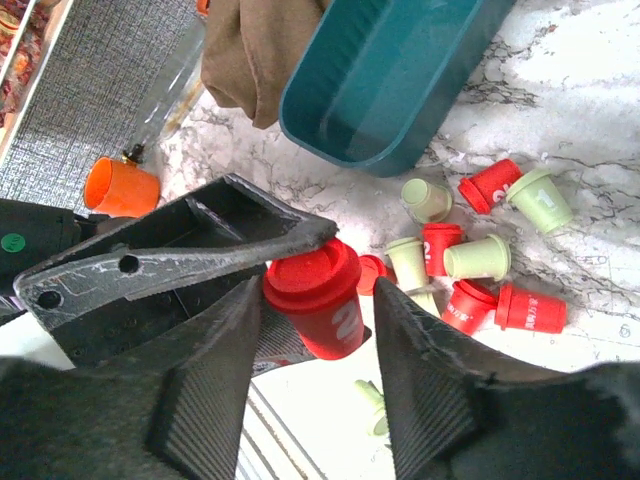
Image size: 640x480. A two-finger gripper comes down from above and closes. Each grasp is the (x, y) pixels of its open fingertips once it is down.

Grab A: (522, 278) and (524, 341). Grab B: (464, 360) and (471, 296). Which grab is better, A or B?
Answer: A

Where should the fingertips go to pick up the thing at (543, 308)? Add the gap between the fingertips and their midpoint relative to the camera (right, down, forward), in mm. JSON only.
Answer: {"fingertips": [[527, 347], [539, 279]], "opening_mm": 51, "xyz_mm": [156, 52, 288]}

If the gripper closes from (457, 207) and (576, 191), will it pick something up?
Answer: Yes

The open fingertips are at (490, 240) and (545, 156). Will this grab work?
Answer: Yes

